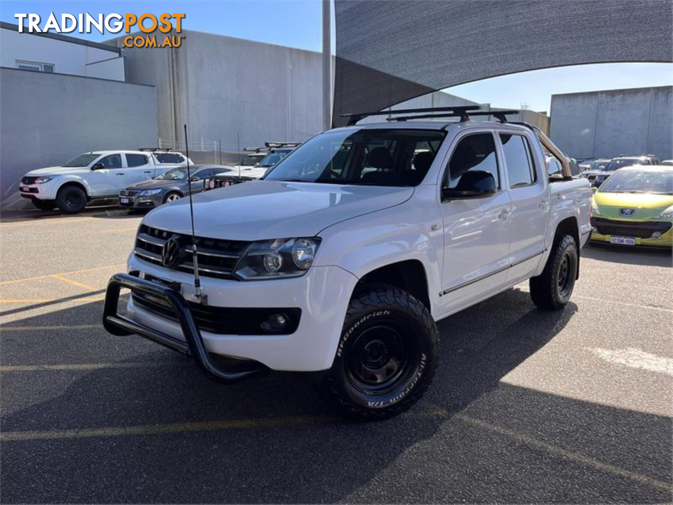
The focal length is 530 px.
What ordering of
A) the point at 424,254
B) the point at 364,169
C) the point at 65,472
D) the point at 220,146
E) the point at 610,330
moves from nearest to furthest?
1. the point at 65,472
2. the point at 424,254
3. the point at 364,169
4. the point at 610,330
5. the point at 220,146

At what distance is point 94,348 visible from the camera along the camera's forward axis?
15.2 feet

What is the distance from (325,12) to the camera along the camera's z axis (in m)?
8.73

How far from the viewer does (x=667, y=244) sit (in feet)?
30.2

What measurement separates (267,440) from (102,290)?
420cm

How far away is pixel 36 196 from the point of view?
15.1 meters

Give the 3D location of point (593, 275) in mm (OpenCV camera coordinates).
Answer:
(3736, 331, 7766)

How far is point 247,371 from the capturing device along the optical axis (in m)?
3.00

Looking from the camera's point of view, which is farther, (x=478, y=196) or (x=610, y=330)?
(x=610, y=330)

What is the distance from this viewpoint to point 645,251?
9.88 metres

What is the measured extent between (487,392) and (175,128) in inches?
1021

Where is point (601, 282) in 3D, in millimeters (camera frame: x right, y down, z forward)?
(3636, 406, 7324)

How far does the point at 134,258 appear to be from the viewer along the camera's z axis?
3717mm

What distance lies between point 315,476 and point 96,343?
2.84 meters

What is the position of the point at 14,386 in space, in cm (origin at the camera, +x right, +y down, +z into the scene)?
(-236, 98, 391)

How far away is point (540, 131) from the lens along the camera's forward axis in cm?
589

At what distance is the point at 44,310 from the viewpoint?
18.9 feet

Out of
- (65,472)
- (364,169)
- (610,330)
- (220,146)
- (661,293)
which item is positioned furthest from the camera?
(220,146)

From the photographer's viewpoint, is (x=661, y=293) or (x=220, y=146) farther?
(x=220, y=146)

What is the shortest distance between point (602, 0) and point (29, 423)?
8.63 meters

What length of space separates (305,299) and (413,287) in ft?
3.56

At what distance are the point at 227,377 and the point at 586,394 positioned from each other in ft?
8.49
